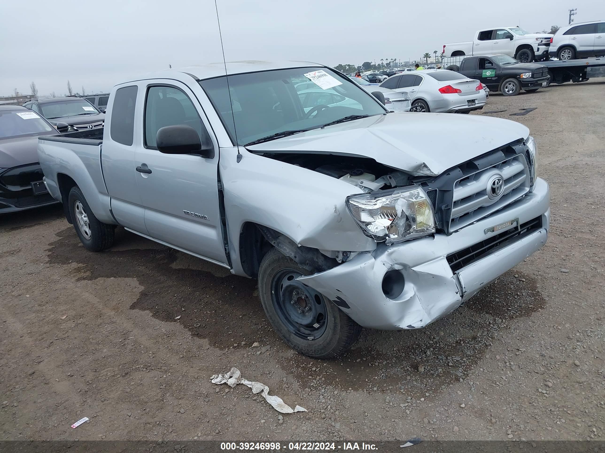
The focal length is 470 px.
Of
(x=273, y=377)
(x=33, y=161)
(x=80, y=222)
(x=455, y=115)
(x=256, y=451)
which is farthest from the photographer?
(x=33, y=161)

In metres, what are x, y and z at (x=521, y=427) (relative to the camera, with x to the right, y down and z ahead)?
(1.10, 1.01, 2.35)

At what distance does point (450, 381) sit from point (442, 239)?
0.86 meters

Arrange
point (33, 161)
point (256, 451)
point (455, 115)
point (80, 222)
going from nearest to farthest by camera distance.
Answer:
1. point (256, 451)
2. point (455, 115)
3. point (80, 222)
4. point (33, 161)

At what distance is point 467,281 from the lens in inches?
102

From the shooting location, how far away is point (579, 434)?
2268mm

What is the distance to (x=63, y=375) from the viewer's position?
3240mm

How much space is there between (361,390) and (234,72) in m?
2.59

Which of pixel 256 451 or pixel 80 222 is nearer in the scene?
pixel 256 451

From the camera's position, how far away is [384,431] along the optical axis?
2.45 metres

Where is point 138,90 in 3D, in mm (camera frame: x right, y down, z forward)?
(-1452, -1208, 4164)

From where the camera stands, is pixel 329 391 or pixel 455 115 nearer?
pixel 329 391

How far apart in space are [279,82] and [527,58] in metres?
20.5

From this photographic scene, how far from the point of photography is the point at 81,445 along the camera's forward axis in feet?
8.46

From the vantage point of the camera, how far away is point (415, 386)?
275 centimetres

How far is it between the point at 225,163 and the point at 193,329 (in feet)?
4.48

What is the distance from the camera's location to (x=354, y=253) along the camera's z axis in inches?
98.7

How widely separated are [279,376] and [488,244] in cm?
153

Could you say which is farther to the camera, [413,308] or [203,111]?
[203,111]

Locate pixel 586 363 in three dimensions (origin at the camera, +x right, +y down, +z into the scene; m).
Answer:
(1.66, 0.80, 2.74)

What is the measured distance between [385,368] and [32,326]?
9.84ft

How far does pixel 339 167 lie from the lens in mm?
2949

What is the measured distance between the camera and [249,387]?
2914mm
